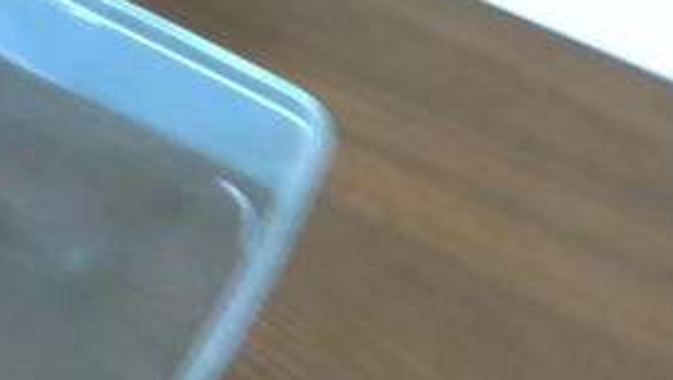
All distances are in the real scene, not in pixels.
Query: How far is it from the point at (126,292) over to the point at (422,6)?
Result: 24 centimetres or so.
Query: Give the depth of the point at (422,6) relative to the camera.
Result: 49 centimetres, roughly.
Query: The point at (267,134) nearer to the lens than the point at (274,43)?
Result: Yes.
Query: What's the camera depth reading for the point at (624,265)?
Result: Around 44 centimetres.
